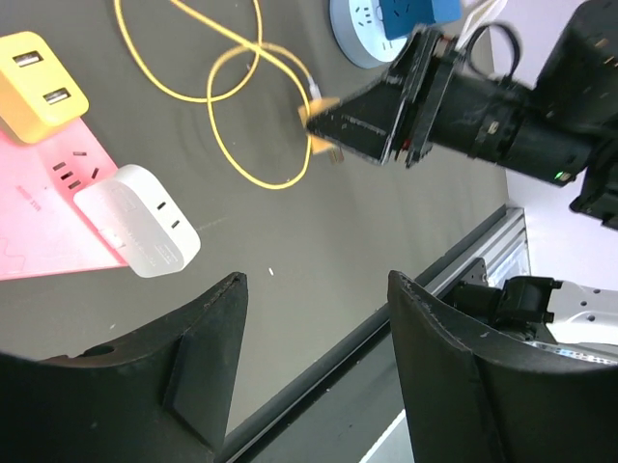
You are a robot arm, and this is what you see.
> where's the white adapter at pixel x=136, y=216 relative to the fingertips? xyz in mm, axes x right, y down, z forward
(-97, -28, 55)
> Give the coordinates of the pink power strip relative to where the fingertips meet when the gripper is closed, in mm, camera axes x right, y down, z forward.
(-149, -15, 59)
